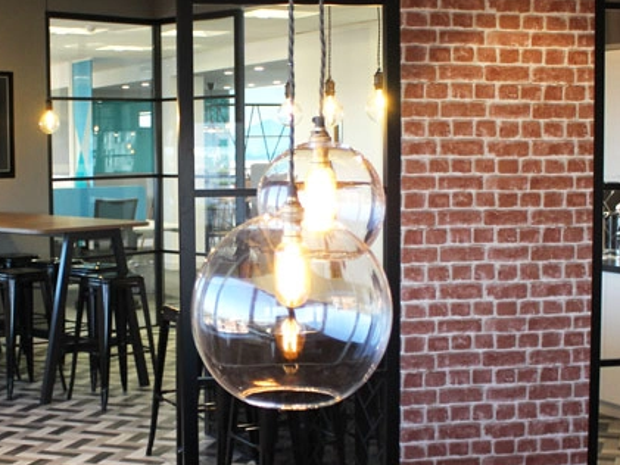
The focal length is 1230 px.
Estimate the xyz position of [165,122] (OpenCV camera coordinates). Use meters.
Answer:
(-1.15, -0.88, 9.76)

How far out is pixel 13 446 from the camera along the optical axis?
6.15m

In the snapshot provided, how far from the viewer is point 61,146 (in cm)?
932

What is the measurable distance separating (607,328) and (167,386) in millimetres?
3462

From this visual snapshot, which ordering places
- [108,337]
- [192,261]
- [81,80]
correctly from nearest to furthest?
1. [192,261]
2. [108,337]
3. [81,80]

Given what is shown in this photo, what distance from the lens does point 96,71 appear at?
945 centimetres

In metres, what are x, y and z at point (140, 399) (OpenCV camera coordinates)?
(-1.01, 1.00, 7.28)

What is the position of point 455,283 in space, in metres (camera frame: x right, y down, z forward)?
(0.56, 0.20, 4.78)

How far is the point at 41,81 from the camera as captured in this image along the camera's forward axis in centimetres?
908

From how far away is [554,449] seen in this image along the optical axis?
16.3ft

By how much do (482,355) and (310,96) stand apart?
139cm

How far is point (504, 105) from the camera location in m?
4.75

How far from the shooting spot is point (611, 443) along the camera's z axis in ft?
17.6

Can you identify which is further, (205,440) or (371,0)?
(205,440)

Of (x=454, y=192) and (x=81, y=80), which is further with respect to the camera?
(x=81, y=80)

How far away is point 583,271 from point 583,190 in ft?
1.04

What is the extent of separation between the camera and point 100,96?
375 inches

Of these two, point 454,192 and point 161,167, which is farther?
point 161,167

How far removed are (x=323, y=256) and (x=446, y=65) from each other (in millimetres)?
3042

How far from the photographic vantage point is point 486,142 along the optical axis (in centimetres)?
475

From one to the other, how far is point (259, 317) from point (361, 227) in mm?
1106

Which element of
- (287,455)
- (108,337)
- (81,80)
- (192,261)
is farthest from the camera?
(81,80)

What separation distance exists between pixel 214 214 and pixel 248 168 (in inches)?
11.6
